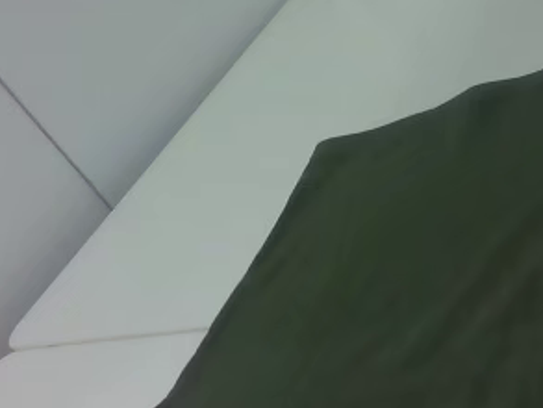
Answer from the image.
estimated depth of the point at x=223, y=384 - 63 centimeters.
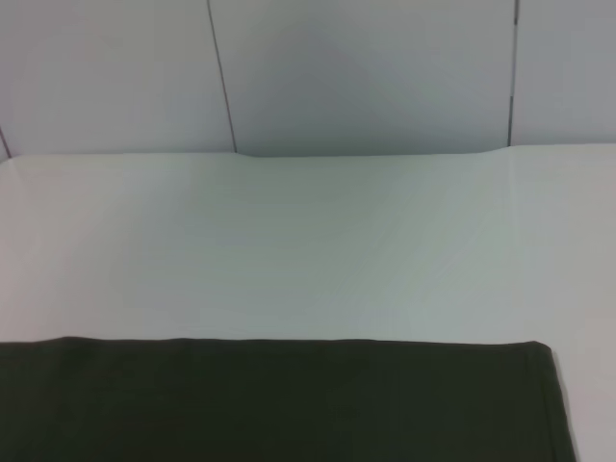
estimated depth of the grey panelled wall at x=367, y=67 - 76 centimeters.
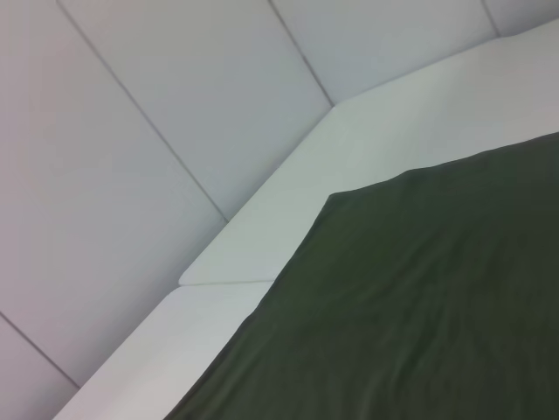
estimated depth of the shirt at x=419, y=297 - 48 centimeters.
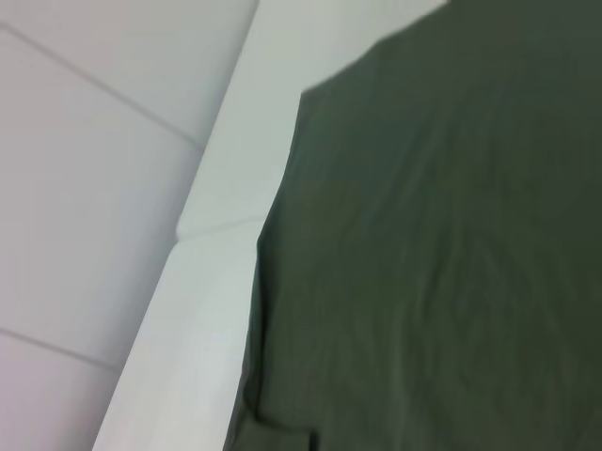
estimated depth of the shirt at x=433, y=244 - 45 centimeters.
